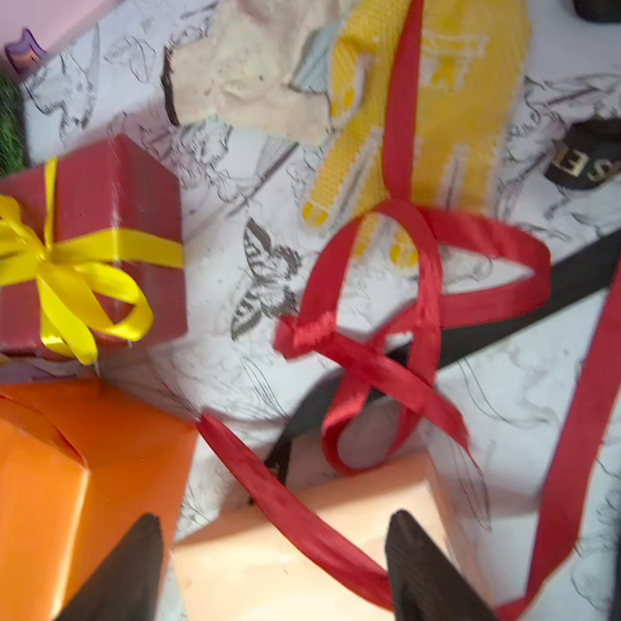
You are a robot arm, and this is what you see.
How far do the arm's fingertips sit from the loose red ribbon seen at column 428, row 289 (cm)? Answer in a sentence.
Answer: The gap between the jaw tips and the loose red ribbon seen at column 428, row 289 is about 18.9 cm.
